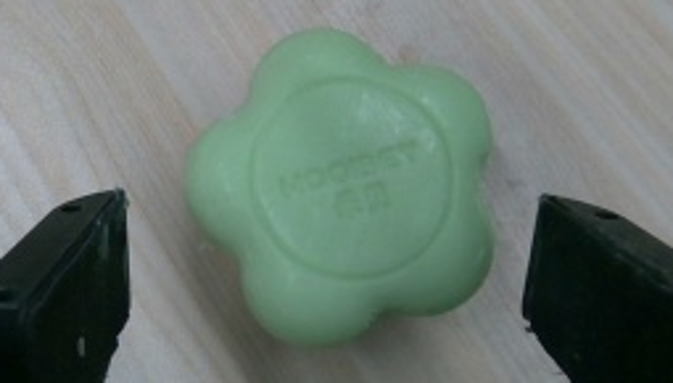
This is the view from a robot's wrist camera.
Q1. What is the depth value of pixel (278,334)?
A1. Around 11.2 centimetres.

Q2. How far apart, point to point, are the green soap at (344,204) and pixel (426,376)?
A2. I'd say 5.8 centimetres.

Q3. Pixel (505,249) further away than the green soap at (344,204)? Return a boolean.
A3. true

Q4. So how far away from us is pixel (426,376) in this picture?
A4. Looks like 14.4 centimetres.

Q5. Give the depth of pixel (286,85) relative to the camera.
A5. The camera is 11.4 centimetres from pixel (286,85).

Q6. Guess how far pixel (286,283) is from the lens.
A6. I'd estimate 10.8 centimetres.

